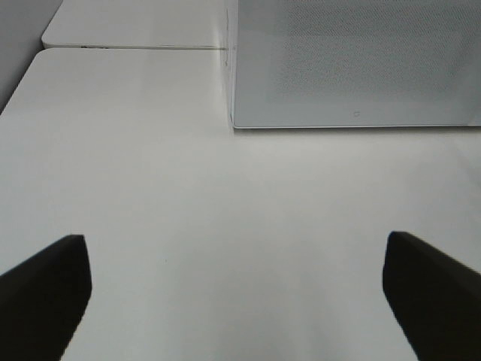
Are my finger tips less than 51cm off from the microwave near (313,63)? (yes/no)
yes
